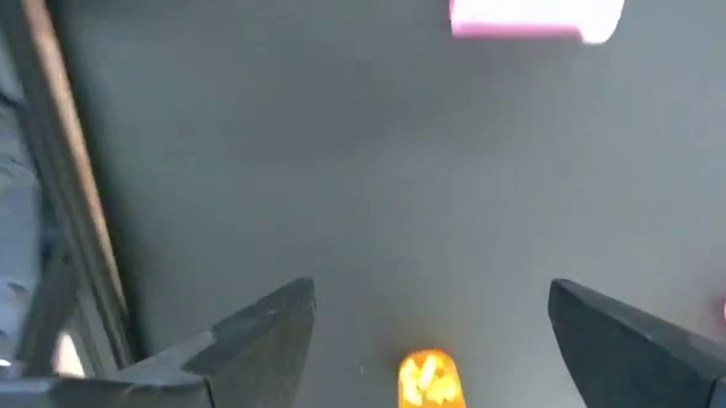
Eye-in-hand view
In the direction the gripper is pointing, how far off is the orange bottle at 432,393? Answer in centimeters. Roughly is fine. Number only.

9

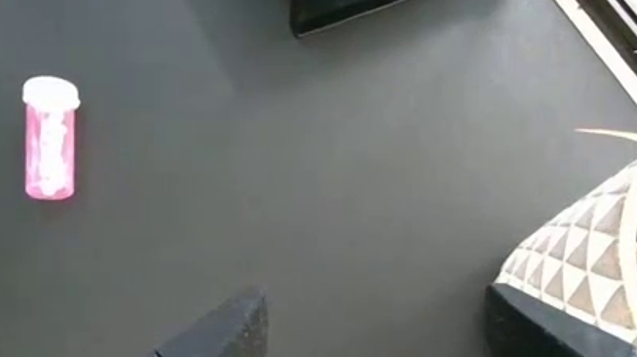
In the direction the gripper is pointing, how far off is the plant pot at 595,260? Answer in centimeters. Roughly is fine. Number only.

7

